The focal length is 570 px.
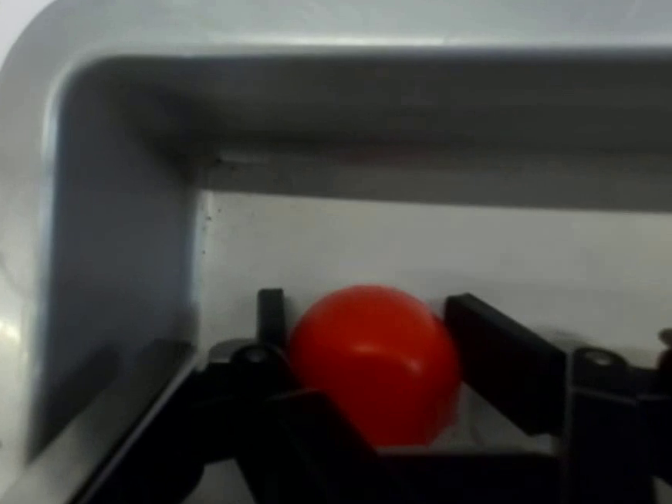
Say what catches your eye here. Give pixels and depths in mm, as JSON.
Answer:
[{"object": "grey sink", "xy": [131, 175], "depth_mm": 140}]

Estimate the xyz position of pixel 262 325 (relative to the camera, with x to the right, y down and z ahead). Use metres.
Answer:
(-0.018, 0.018, 0.140)

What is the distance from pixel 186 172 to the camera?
0.166 meters

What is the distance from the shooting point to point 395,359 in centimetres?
14.0

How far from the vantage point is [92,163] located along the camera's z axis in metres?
0.124

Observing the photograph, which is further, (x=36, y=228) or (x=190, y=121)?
(x=190, y=121)

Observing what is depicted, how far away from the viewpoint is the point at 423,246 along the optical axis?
159mm

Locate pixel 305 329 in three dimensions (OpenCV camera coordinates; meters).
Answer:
(-0.008, 0.020, 0.149)

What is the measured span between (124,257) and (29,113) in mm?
44

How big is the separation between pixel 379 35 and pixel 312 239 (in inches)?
2.79

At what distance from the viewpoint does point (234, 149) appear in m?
0.165

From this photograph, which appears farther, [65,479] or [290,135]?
[290,135]

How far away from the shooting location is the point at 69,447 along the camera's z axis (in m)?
0.089

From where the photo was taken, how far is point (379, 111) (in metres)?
0.135

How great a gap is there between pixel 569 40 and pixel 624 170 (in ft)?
0.221

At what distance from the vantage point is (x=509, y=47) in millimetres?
102

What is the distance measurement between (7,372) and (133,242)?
0.151 ft

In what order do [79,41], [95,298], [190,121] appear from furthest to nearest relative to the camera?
1. [190,121]
2. [95,298]
3. [79,41]
